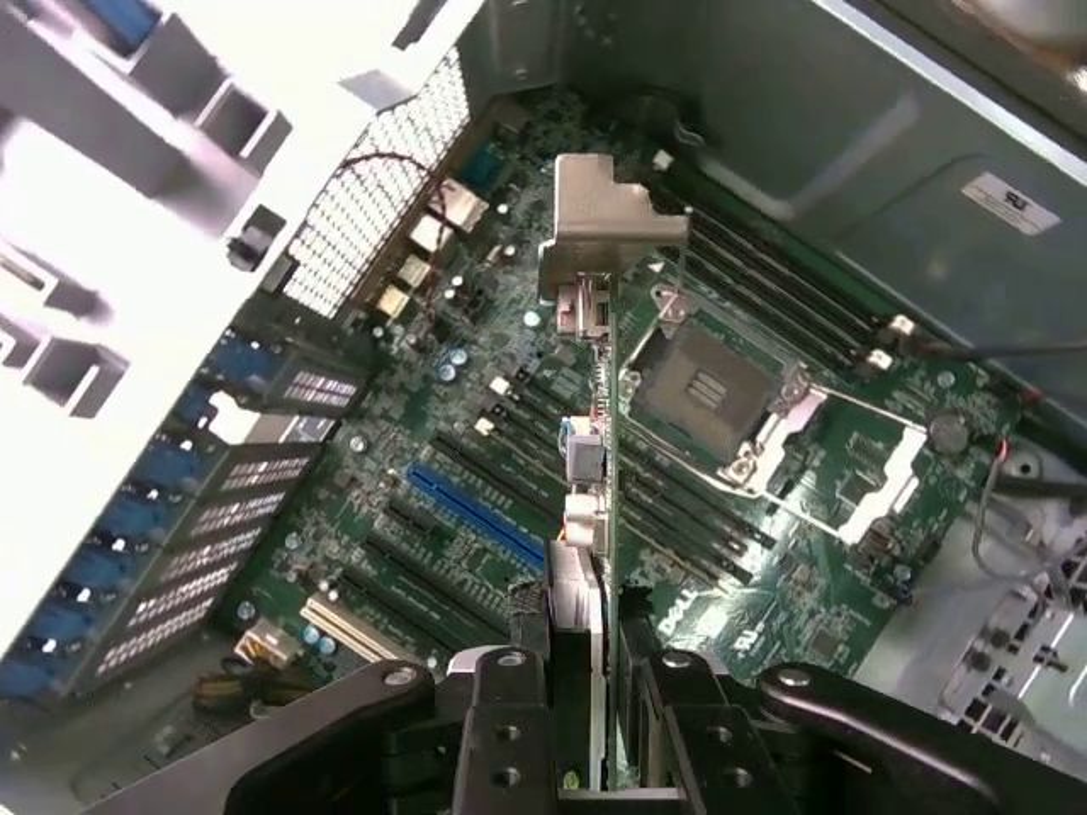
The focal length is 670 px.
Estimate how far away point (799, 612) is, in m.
0.33
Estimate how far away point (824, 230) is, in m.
0.32
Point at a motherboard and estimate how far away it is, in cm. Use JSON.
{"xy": [802, 462], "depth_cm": 33.5}
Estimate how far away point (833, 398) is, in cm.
33.4
